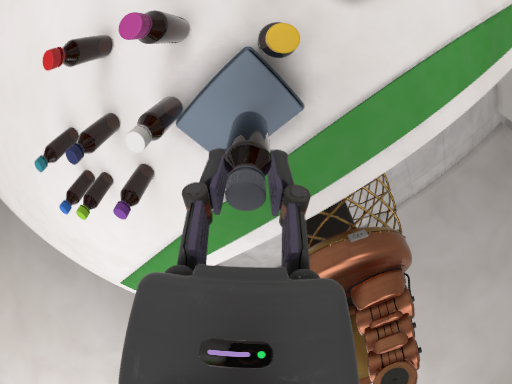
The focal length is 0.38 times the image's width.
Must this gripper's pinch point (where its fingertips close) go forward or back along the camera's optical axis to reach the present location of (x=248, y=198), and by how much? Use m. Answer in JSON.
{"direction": "back", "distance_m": 0.034}

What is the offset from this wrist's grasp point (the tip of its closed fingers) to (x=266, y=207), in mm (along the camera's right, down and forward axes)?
(24, 39, 192)

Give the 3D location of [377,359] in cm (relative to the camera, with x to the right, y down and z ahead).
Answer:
(25.4, 35.1, 23.6)

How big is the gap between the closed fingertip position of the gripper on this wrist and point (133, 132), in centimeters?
10.5

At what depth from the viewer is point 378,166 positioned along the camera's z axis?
10.73 inches

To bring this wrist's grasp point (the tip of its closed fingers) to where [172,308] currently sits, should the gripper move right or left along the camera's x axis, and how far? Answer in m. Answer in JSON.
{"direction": "left", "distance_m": 0.018}

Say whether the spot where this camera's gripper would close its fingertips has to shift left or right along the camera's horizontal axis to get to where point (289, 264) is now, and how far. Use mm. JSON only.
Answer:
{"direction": "right", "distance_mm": 21}

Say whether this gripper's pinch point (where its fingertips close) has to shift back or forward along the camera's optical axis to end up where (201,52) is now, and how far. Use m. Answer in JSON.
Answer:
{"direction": "forward", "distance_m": 0.034}

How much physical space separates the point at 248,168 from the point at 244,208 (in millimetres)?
22

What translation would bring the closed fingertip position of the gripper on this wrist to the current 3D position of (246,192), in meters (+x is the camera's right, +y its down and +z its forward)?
(0.001, 0.013, -0.037)

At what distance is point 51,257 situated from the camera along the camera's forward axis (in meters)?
0.738

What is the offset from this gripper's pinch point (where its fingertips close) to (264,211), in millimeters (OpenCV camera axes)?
(21, 47, 199)

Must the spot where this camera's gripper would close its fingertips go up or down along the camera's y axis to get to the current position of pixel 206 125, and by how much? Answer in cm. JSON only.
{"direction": "up", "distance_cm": 5.9}

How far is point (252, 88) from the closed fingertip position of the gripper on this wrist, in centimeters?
9.3

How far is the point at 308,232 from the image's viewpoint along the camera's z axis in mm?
748

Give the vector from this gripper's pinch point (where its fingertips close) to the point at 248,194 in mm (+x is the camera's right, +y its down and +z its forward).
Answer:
(2, 14, -36)

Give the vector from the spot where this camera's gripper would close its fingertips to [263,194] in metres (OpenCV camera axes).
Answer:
(0.010, 0.014, -0.036)

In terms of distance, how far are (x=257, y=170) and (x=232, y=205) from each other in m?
0.023

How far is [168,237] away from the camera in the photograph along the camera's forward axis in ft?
1.328

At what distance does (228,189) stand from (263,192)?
18 mm
